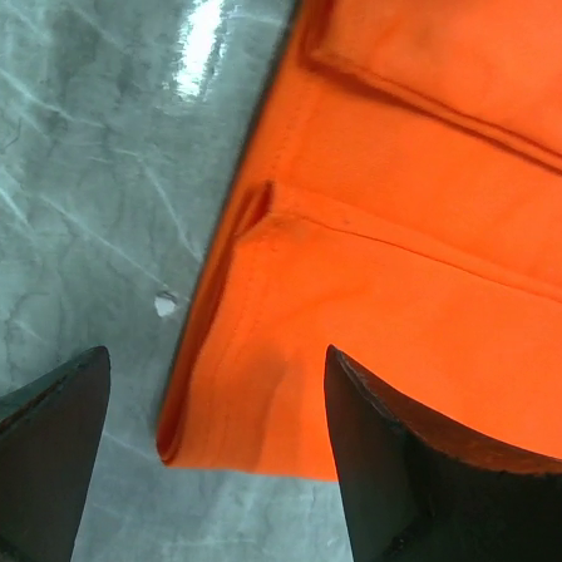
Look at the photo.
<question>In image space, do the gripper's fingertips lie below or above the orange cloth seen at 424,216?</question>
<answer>In the picture, the gripper's fingertips are below the orange cloth seen at 424,216.</answer>
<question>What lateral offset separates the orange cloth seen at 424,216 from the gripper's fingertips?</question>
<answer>It comes to 7.4 centimeters to the right.</answer>
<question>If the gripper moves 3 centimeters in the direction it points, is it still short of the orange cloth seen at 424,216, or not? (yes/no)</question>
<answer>yes</answer>
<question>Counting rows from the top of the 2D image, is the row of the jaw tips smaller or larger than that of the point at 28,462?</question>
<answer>The row number is smaller for the jaw tips.</answer>
